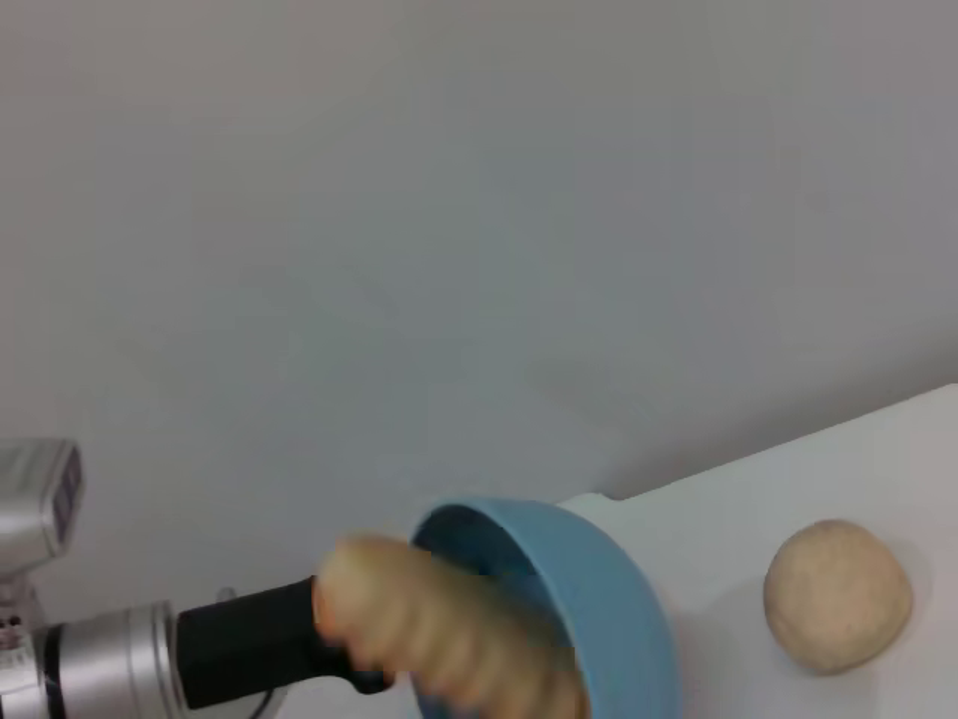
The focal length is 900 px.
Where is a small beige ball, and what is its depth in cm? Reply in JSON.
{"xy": [837, 595], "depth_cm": 36.0}
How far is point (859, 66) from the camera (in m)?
0.399
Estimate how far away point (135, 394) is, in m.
0.783
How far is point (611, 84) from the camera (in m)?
0.446
